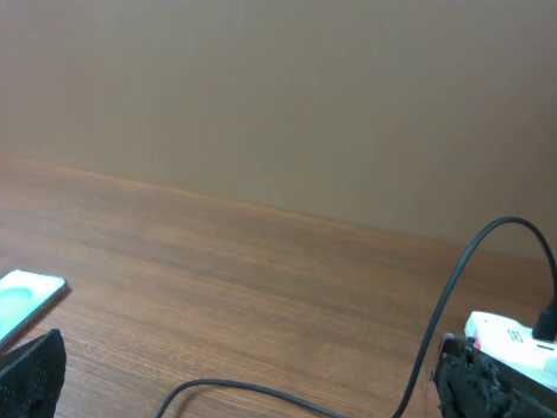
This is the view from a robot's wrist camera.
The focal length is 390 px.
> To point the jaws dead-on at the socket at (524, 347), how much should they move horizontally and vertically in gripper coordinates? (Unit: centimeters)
right 21.6, down 15.2
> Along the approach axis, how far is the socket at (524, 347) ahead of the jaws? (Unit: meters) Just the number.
0.163
